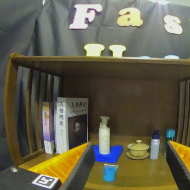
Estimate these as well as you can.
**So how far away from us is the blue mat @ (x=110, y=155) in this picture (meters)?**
0.539 meters

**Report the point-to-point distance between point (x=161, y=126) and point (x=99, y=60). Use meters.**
0.467 meters

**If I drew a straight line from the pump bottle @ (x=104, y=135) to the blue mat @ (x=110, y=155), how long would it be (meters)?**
0.089 meters

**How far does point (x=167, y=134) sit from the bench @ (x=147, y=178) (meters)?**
0.215 meters

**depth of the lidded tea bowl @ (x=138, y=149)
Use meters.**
0.503 meters

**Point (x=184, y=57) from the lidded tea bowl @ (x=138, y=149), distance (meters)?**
0.969 meters

